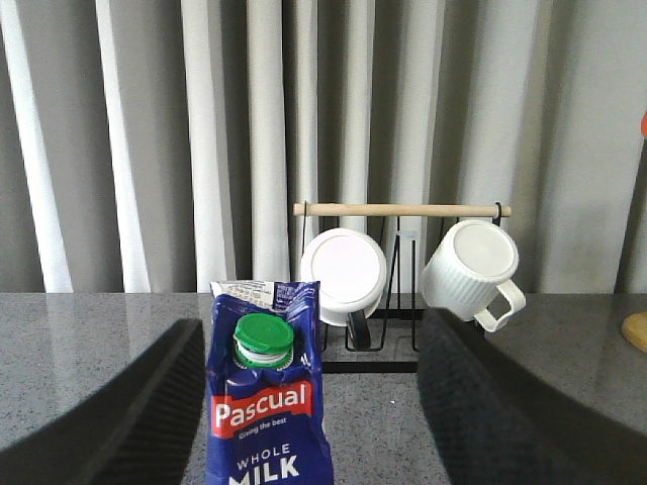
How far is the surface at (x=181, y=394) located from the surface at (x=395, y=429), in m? Close to 0.409 meters.
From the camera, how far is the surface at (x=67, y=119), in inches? Around 26.3 inches.
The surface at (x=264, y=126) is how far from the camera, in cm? Roughly 65.5 centimeters from the viewpoint.
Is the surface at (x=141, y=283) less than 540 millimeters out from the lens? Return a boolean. false
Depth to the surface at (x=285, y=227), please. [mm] The surface at (x=285, y=227) sits about 706 millimeters away.
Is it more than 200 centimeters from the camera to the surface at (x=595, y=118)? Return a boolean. false
